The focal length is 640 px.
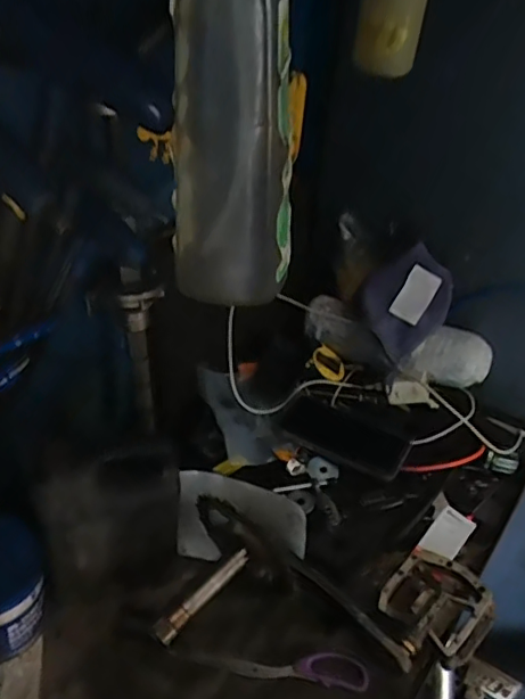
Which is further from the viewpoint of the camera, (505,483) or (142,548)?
(505,483)

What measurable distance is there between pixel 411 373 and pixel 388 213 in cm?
22.4

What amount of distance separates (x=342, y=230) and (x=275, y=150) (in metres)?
0.62

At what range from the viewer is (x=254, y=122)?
0.30 m

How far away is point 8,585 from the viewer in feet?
1.95

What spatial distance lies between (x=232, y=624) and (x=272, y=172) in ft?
1.56

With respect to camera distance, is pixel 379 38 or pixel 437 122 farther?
pixel 437 122

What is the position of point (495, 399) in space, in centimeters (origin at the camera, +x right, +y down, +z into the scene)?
(33.4, 7.3, 92.0)

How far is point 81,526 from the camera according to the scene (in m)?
0.55

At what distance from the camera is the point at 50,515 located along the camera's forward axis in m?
0.55

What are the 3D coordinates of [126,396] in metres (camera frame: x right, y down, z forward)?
(-0.144, 0.051, 0.673)

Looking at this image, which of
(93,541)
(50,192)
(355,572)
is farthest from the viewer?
(355,572)

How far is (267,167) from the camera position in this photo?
0.995 ft

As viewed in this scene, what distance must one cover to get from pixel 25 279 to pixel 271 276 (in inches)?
8.89

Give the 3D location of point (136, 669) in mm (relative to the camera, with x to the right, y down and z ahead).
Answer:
(-118, 300, 567)

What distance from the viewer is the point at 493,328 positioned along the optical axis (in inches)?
38.93

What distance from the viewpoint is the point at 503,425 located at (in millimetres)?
887

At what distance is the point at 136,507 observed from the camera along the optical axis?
0.57 meters

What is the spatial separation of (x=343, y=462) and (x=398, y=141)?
393mm

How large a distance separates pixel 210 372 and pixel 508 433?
0.42m

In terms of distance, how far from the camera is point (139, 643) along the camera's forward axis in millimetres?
584

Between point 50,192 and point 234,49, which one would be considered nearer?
point 234,49

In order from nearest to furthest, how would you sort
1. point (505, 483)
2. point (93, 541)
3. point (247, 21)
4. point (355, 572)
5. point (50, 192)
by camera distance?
point (247, 21) → point (50, 192) → point (93, 541) → point (355, 572) → point (505, 483)
